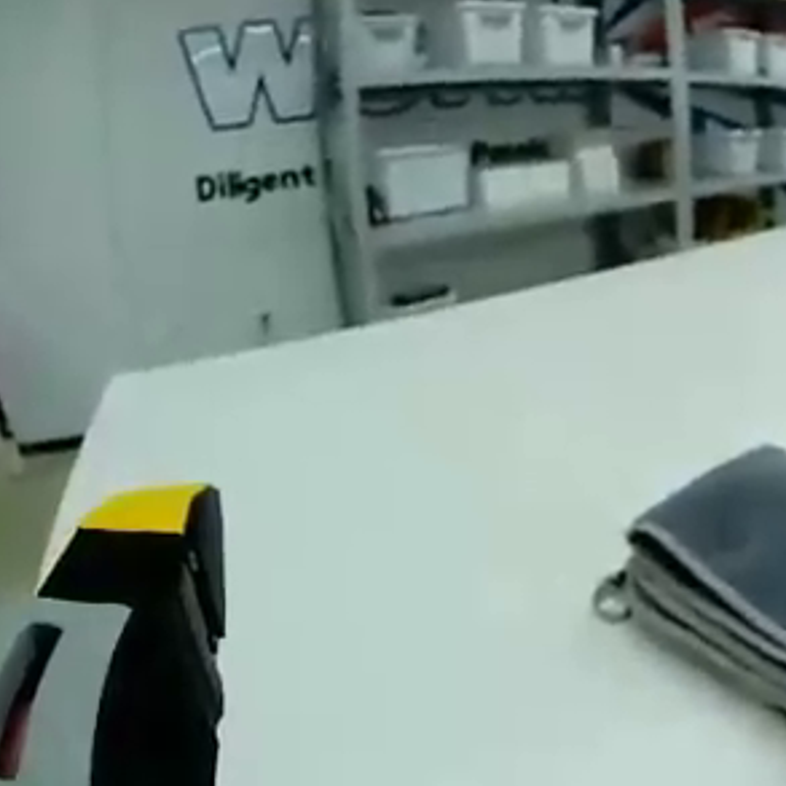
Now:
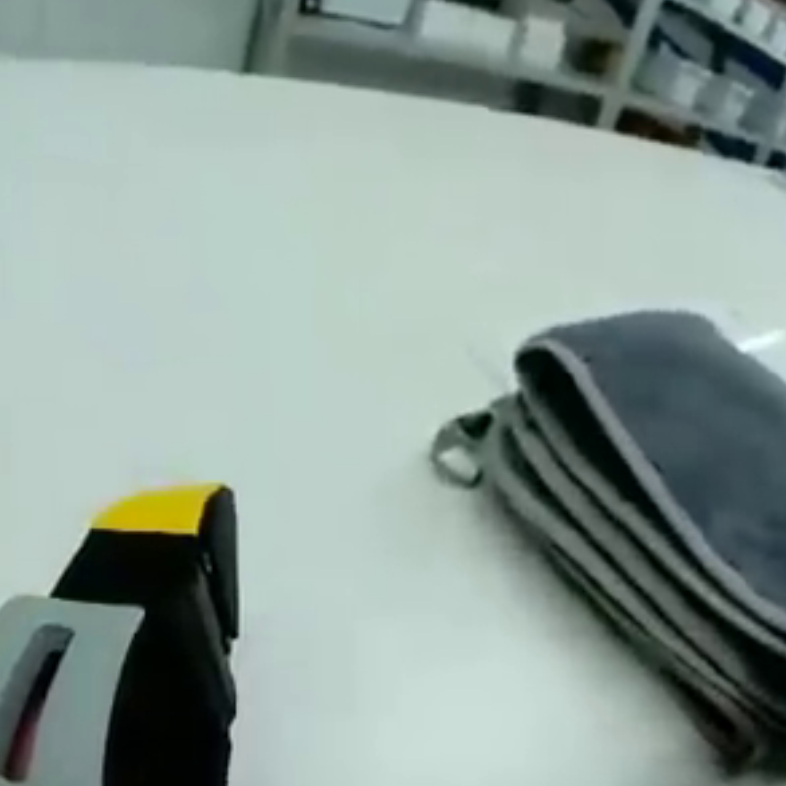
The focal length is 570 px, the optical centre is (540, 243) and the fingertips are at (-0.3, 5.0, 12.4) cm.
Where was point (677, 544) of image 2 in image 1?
[750, 625]
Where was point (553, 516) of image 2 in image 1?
[676, 627]
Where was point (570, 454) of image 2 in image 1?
[676, 587]
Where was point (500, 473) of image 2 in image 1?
[640, 608]
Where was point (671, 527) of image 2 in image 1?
[743, 616]
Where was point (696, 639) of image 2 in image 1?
[774, 678]
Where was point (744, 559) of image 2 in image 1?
out of view
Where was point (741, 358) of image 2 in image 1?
out of view
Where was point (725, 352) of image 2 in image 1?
out of view
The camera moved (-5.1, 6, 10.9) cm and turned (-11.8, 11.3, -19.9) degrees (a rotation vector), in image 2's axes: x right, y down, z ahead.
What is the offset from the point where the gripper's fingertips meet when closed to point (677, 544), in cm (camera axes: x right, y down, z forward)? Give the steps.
Match in image 1: (750, 625)
Lens distortion: significant, but it mostly cancels in the depth
With the camera's turn undone = (750, 625) rotated by (11.8, -11.3, 19.9) degrees = (513, 490)
Shift in x = 513 − 677 = -164 px
Pixels from centre = 513 − 540 = -27 px
Depth = (focal length × move right − pixels from centre × move ahead) ÷ shift = (570 × (-5.1) − (-27) × 10.9) ÷ (-164) = (-2907 − (-294.3)) ÷ (-164) = -2612.7 ÷ (-164) = 15.9 cm
Right of the camera ≈ 4.4 cm
Down from the camera ≈ 9.5 cm
Offset = (right, down, depth) − fingertips = (4.4, 9.5, 15.9) − (-0.3, 5.0, 12.4) = (4.7, 4.5, 3.5) cm
Would closing now pinch that exact spot? no
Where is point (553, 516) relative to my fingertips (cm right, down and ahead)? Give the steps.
Match in image 1: (676, 627)
Lens distortion: significant, but it mostly cancels in the depth
With the camera's turn undone = (676, 627) rotated by (11.8, -11.3, 19.9) degrees = (451, 477)
Shift in x = 451 − 553 = -102 px
Pixels from centre = 451 − 540 = -89 px
Depth = (focal length × move right − pixels from centre × move ahead) ÷ shift = (570 × (-5.1) − (-89) × 10.9) ÷ (-102) = (-2907 − (-970.1)) ÷ (-102) = -1936.9 ÷ (-102) = 19.0 cm
Right of the camera ≈ 0.5 cm
Down from the camera ≈ 9.9 cm
Offset = (right, down, depth) − fingertips = (0.5, 9.9, 19.0) − (-0.3, 5.0, 12.4) = (0.8, 4.9, 6.6) cm
Would closing now pinch that exact spot? no
